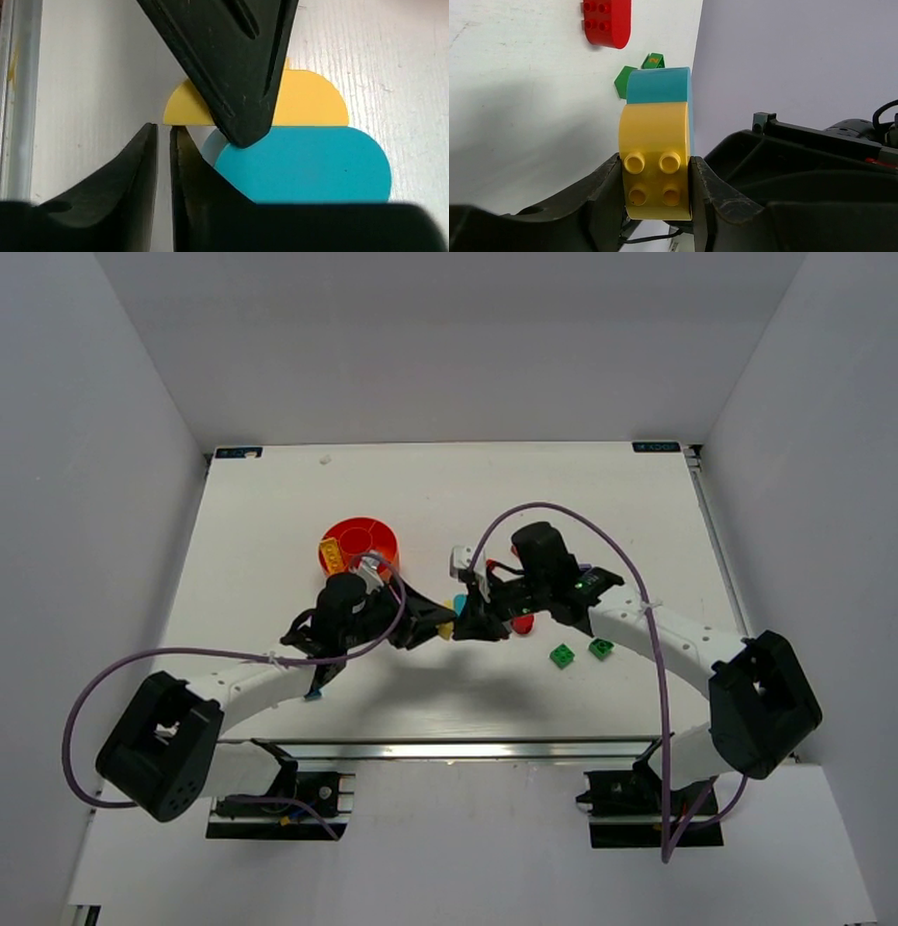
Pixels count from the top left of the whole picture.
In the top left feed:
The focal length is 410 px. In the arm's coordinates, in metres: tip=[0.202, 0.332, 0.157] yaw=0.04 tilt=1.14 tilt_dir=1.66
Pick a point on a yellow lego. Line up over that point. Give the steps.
Yellow lego: at (311, 101)
Going straight down, the gripper lands at: (196, 162)
Offset right in the picture ≈ 0.056 m
Offset up in the picture ≈ 0.014 m
Picture right, in the arm's axes = (cos(yaw), sin(yaw)) = (cos(0.04), sin(0.04)) = (0.999, 0.040)
Picture up, in the arm's axes = (-sin(yaw), cos(yaw)) = (-0.040, 0.999)
Move = offset right · picture right + offset up · picture up = 0.056 · (0.999, 0.040) + 0.014 · (-0.040, 0.999) = (0.055, 0.016) m
New position = tip + move = (0.202, 0.332) + (0.055, 0.016) = (0.257, 0.348) m
Length of the move = √(0.055² + 0.016²) = 0.057 m
Lined up before moving (within 0.02 m)? 0.057 ≥ 0.02, so no
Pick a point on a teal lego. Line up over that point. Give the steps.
Teal lego: at (306, 166)
Going straight down, the gripper lands at: (196, 162)
Offset right in the picture ≈ 0.053 m
Offset up in the picture ≈ -0.011 m
Picture right, in the arm's axes = (cos(yaw), sin(yaw)) = (cos(0.04), sin(0.04)) = (0.999, 0.040)
Picture up, in the arm's axes = (-sin(yaw), cos(yaw)) = (-0.040, 0.999)
Move = offset right · picture right + offset up · picture up = 0.053 · (0.999, 0.040) + (-0.011) · (-0.040, 0.999) = (0.053, -0.009) m
New position = tip + move = (0.202, 0.332) + (0.053, -0.009) = (0.255, 0.323) m
Length of the move = √(0.053² + (-0.009)²) = 0.054 m
Lined up before moving (within 0.02 m)? 0.054 ≥ 0.02, so no
